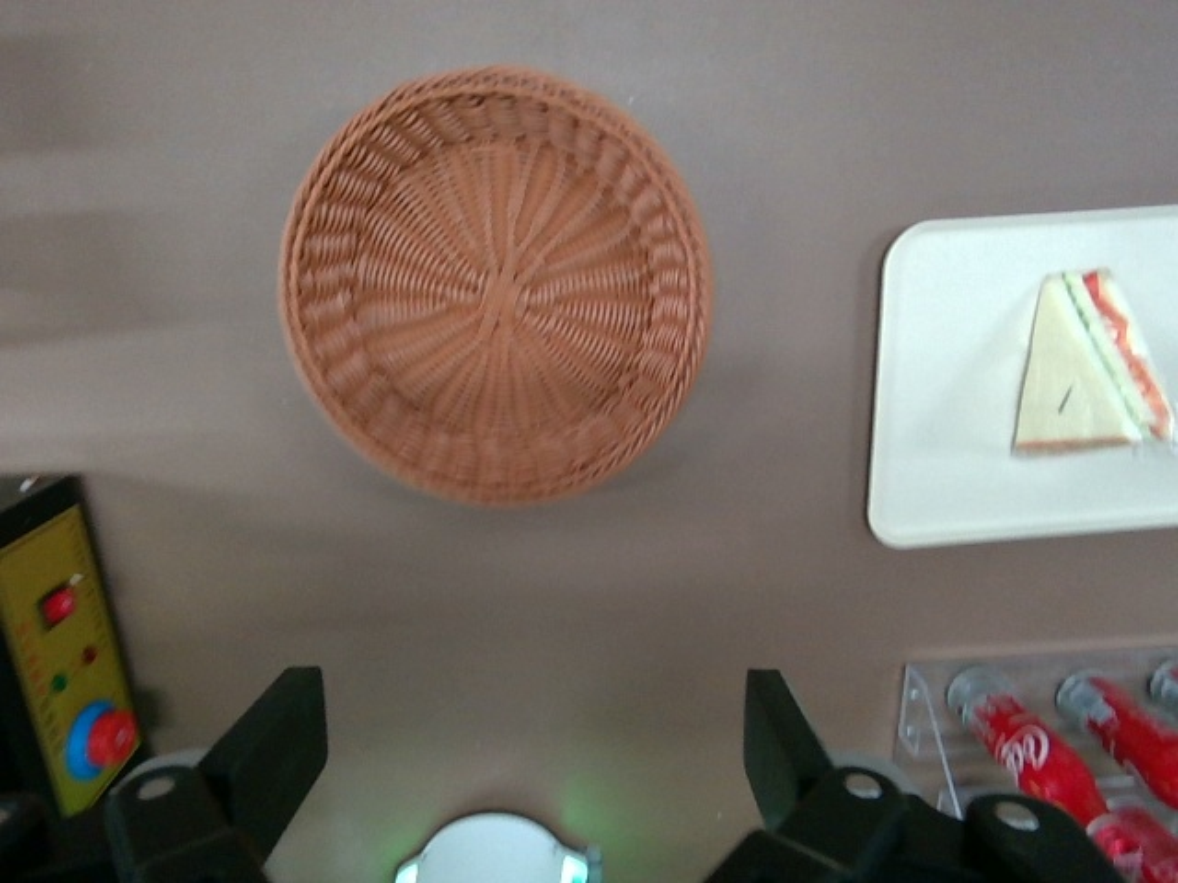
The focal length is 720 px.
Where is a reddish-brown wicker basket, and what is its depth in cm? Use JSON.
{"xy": [497, 286], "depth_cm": 52.0}
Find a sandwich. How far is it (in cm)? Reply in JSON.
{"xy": [1094, 394], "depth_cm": 50.9}
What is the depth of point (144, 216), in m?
0.506
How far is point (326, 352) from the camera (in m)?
0.504
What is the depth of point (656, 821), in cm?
69.9
